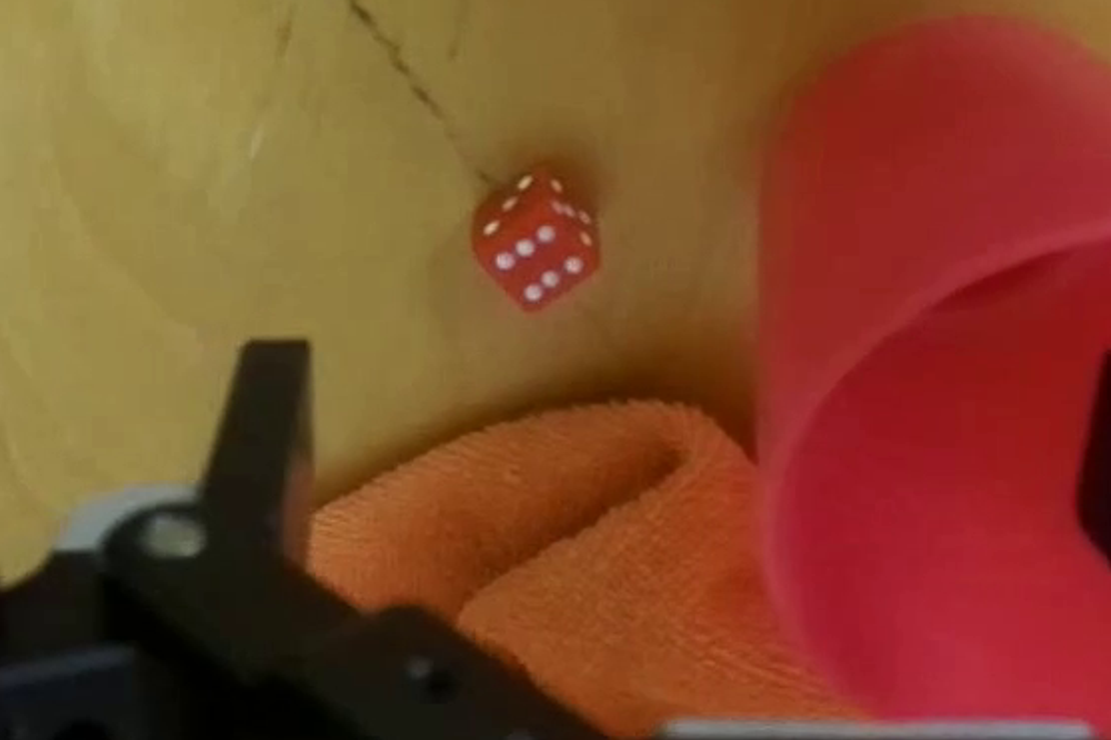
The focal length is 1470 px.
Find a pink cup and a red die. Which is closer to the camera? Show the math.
Pink cup: pixel (970, 139), depth ≈ 17.4 cm
Red die: pixel (536, 243), depth ≈ 22.8 cm
Compare the depths: 17.4 < 22.8
Answer: pink cup
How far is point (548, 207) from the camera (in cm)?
22.7
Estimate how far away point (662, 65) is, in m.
0.23
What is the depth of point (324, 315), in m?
0.26
